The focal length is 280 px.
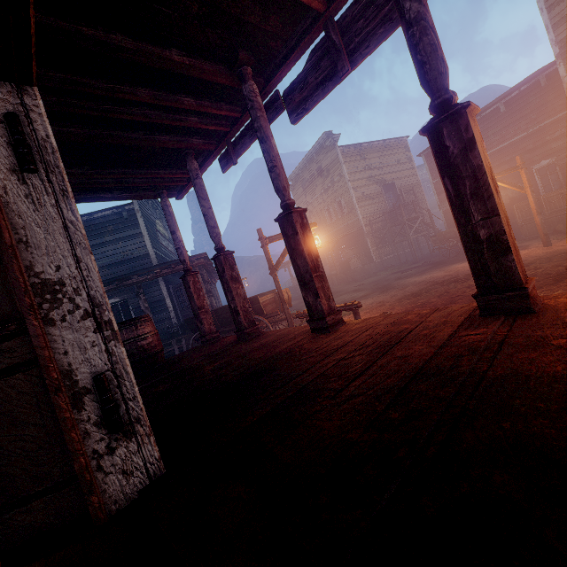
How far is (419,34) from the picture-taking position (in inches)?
88.4

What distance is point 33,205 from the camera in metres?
1.40

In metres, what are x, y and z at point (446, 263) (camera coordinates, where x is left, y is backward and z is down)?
(-8.58, -14.88, -1.05)

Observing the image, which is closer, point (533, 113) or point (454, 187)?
point (454, 187)

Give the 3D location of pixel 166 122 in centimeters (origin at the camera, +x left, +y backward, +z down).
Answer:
(179, -431, -245)

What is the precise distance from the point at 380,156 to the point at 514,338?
90.4 ft

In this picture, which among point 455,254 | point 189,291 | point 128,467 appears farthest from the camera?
point 455,254

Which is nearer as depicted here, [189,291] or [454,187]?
[454,187]

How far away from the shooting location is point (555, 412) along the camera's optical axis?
107 cm

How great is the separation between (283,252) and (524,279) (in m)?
5.85

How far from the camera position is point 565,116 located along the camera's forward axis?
1277 centimetres

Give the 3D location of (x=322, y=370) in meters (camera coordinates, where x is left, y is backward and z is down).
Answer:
(-0.32, -2.29, 0.70)

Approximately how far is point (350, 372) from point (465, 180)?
1743 mm

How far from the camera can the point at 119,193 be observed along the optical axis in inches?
244

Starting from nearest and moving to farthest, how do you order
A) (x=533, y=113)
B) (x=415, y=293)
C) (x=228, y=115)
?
(x=228, y=115), (x=415, y=293), (x=533, y=113)

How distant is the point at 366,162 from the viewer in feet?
81.8

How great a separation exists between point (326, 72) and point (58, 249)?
148 inches

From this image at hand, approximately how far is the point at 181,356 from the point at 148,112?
13.9ft

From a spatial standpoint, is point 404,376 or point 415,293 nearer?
point 404,376

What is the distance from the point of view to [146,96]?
371cm

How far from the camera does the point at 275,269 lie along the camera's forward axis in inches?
303

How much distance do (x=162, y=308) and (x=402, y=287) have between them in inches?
411

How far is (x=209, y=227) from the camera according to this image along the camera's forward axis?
5.24 m
